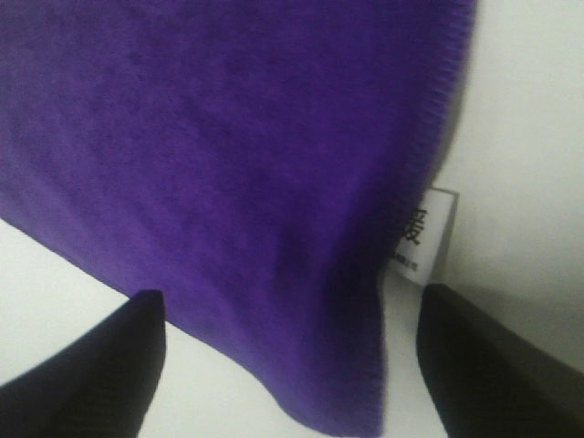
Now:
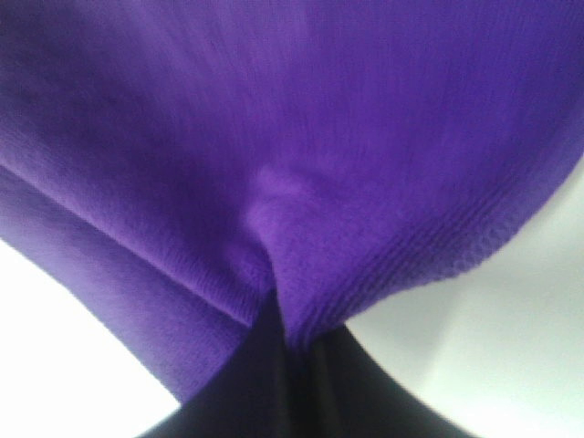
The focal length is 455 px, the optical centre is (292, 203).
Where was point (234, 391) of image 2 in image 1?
on the gripper
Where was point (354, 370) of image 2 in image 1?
on the gripper
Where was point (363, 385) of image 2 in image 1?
on the gripper
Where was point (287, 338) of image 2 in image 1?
on the gripper
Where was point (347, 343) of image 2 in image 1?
on the gripper
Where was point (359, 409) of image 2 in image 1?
on the gripper
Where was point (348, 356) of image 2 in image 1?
on the gripper
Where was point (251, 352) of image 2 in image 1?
on the gripper
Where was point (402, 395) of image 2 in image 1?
on the gripper
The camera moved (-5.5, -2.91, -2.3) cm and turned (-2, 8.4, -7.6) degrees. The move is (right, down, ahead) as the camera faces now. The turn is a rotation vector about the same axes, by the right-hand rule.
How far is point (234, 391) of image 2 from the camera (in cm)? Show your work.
Match in image 1: it moves with the camera, so can't triangulate
Depth ≈ 7.3 cm
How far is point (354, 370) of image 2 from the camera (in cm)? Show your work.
Match in image 1: it moves with the camera, so can't triangulate
Depth ≈ 7.9 cm
